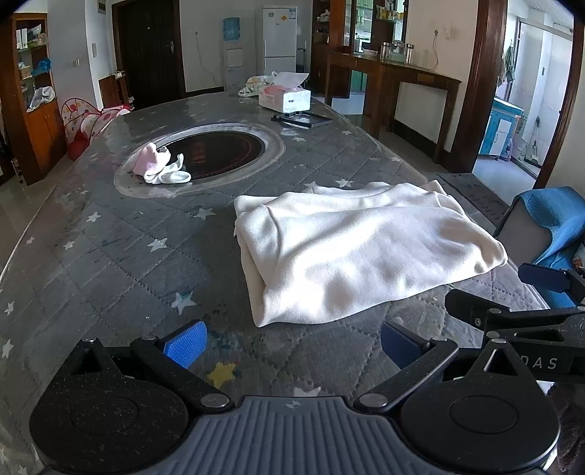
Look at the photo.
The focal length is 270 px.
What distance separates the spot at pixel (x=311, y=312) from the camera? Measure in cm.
19.8 centimeters
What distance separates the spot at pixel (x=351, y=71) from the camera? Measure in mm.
3215 millimeters
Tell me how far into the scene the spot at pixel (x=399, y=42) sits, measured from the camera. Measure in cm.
162.4 centimeters
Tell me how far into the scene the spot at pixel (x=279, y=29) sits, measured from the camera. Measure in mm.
2753 millimeters
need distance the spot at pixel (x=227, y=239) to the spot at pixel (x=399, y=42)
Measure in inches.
96.0 inches
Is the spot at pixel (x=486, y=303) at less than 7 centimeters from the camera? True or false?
False
